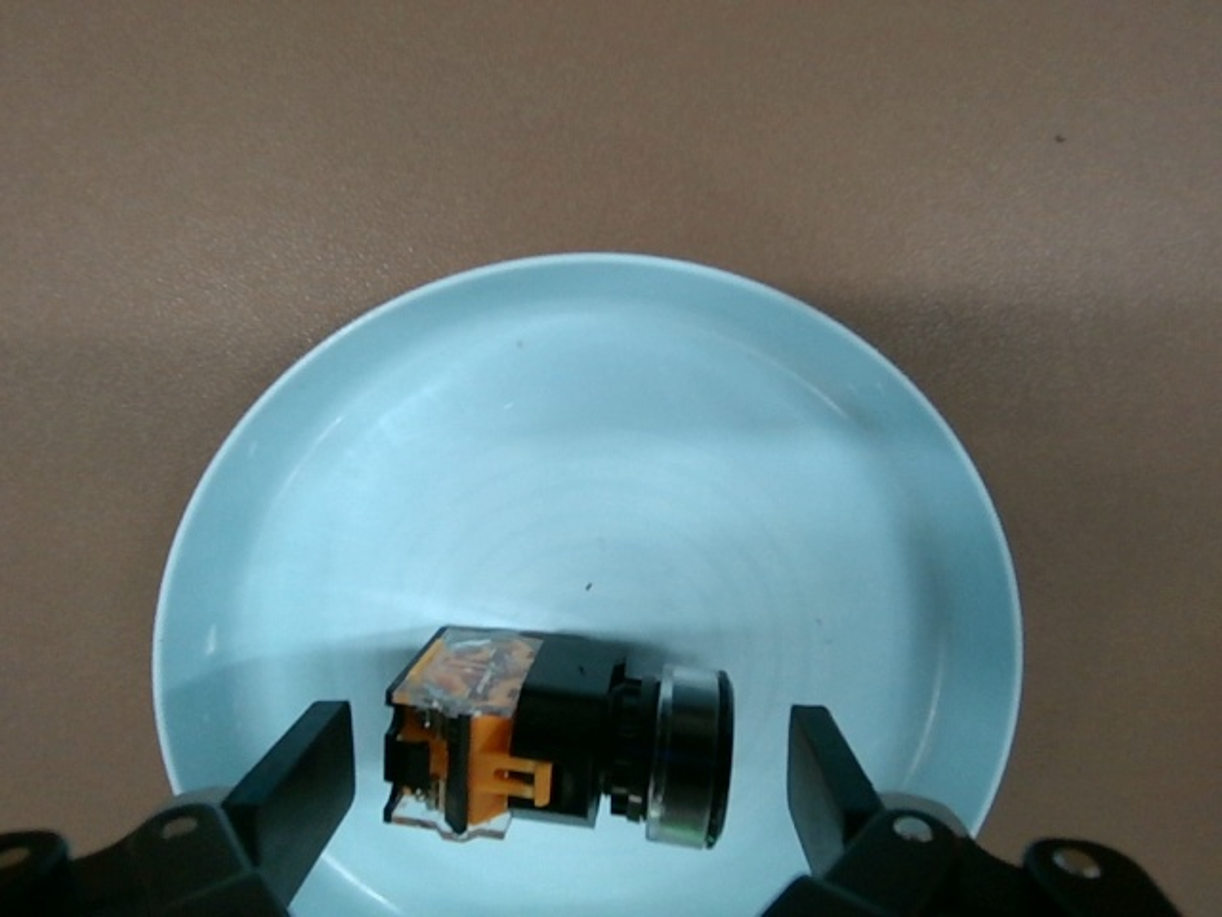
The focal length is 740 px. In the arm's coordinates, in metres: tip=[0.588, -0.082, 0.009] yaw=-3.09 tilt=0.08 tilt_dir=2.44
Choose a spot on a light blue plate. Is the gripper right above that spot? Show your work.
Light blue plate: pixel (571, 440)
Going straight down, the gripper lands at: (570, 746)
Offset right in the picture ≈ 0.001 m
Offset up in the picture ≈ 0.067 m
Picture right, in the arm's axes = (cos(yaw), sin(yaw)) = (cos(-3.09), sin(-3.09)) = (-0.999, -0.052)
Picture up, in the arm's axes = (-sin(yaw), cos(yaw)) = (0.052, -0.999)
Move = offset right × picture right + offset up × picture up = 0.001 × (-0.999, -0.052) + 0.067 × (0.052, -0.999) = (0.002, -0.067) m
Goal = tip + move = (0.588, -0.082) + (0.002, -0.067) = (0.590, -0.149) m
Length of the move = √(0.002² + (-0.067)²) = 0.067 m
Lined up (within 0.02 m)? 0.067 ≥ 0.02, so no
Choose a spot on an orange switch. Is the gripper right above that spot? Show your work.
Orange switch: pixel (552, 738)
Going straight down, the gripper lands at: (570, 746)
Offset right in the picture ≈ -0.003 m
Offset up in the picture ≈ 0.014 m
Picture right, in the arm's axes = (cos(yaw), sin(yaw)) = (cos(-3.09), sin(-3.09)) = (-0.999, -0.052)
Picture up, in the arm's axes = (-sin(yaw), cos(yaw)) = (0.052, -0.999)
Move = offset right × picture right + offset up × picture up = -0.003 × (-0.999, -0.052) + 0.014 × (0.052, -0.999) = (0.004, -0.014) m
Goal = tip + move = (0.588, -0.082) + (0.004, -0.014) = (0.592, -0.096) m
Length of the move = √(0.004² + (-0.014)²) = 0.015 m
Lined up (within 0.02 m)? 0.015 < 0.02, so yes
